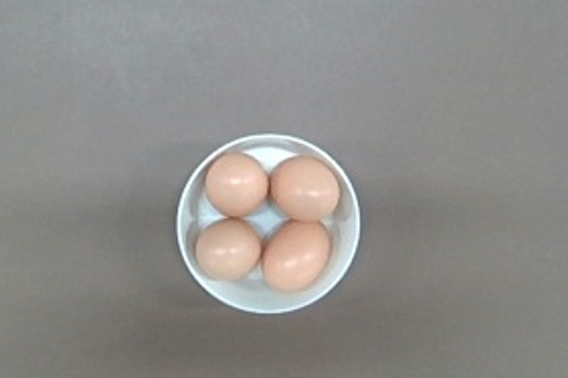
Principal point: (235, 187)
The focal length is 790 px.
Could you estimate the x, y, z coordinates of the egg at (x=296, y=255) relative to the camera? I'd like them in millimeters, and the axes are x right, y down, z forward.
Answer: (40, 45, 517)
